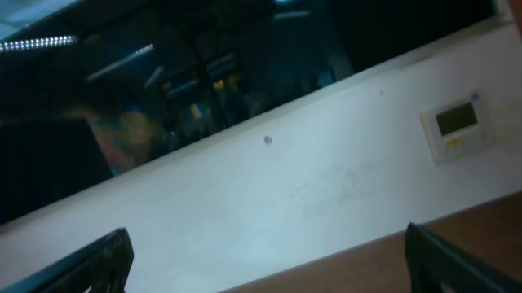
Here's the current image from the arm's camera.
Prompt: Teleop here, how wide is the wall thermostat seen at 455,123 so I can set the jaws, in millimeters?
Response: 137 mm wide.

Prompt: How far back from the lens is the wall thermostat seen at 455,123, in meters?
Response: About 0.583 m.

